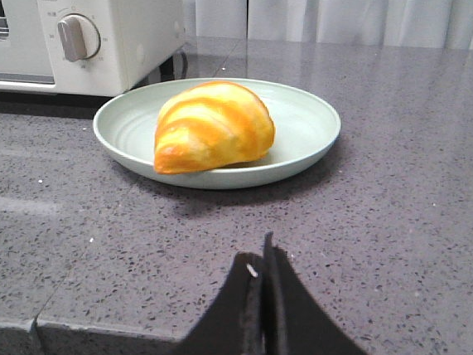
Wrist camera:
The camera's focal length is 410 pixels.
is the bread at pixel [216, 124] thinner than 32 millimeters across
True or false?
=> False
